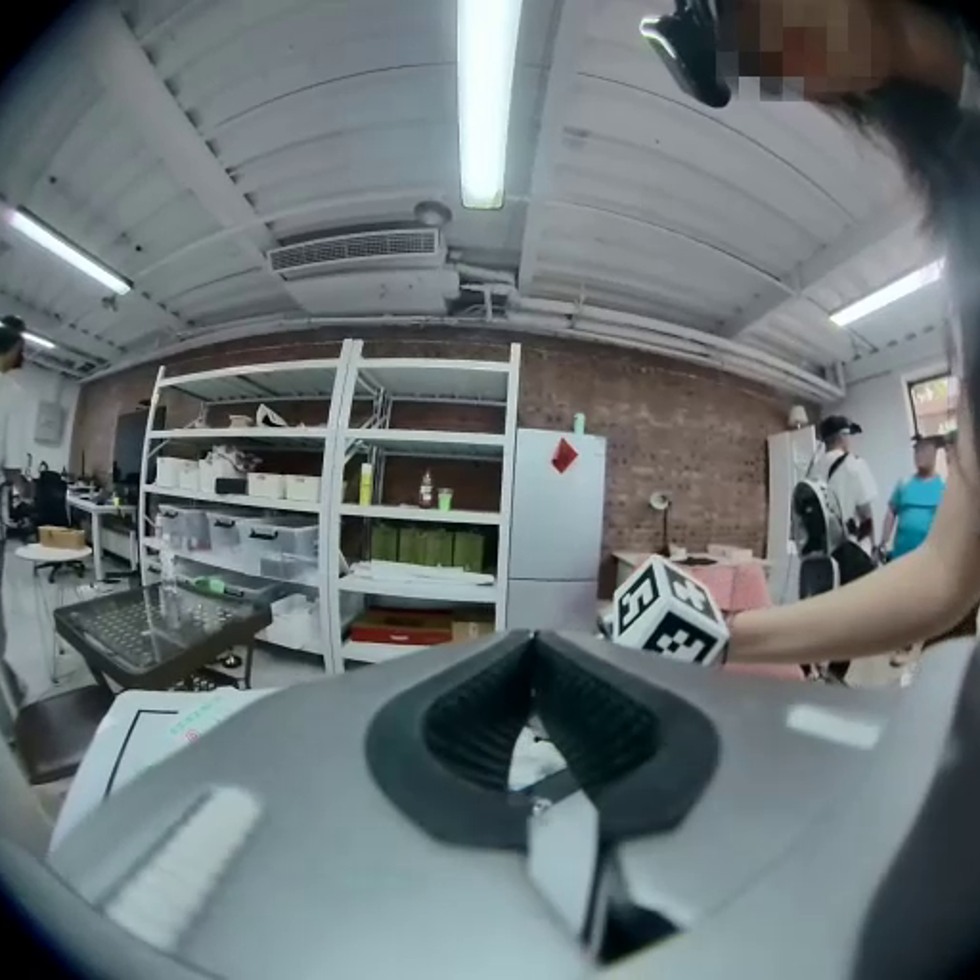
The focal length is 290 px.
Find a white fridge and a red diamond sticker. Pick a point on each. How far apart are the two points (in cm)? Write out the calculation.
White fridge: pixel (559, 506), depth ≈ 163.5 cm
Red diamond sticker: pixel (567, 454), depth ≈ 165.2 cm
Difference across the image ≈ 30.3 cm
Depth difference = 165.2 − 163.5 = 1.7 cm
Distance = √(difference across the image² + depth difference²) = √(30.3² + 1.7²) = 30.3 cm
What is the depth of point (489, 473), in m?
2.191
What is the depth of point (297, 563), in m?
1.345
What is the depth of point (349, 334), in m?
2.155
